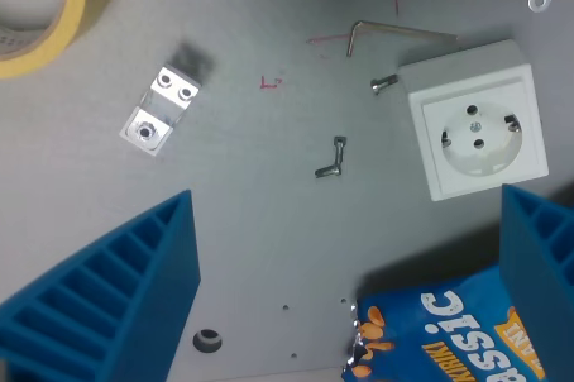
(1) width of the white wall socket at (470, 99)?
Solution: 5.9 cm
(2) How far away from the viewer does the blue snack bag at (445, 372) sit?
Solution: 44.6 cm
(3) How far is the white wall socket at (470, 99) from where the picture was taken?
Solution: 37.6 cm
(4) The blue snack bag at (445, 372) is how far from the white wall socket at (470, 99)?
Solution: 16.8 cm
